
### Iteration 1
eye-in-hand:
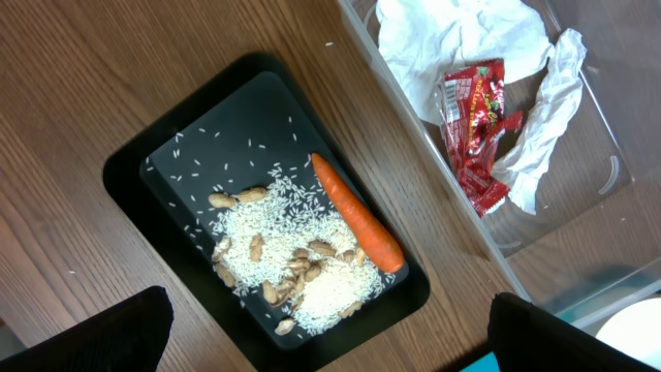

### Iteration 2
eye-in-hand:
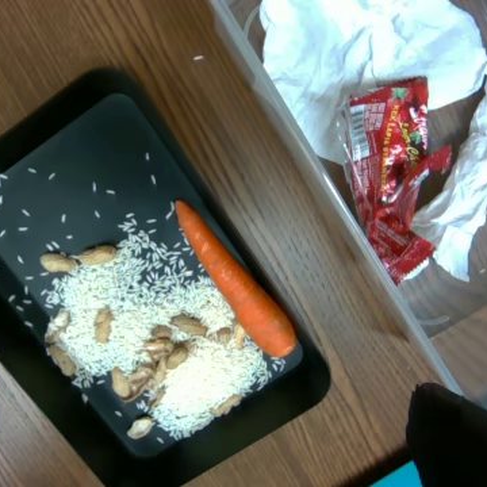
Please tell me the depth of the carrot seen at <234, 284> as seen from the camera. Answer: 314 mm.
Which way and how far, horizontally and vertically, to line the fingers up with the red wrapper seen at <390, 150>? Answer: Right by 125 mm, up by 1 mm.
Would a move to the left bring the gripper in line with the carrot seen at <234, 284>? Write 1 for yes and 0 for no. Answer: 0
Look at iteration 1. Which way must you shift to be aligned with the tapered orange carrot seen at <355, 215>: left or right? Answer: Right.
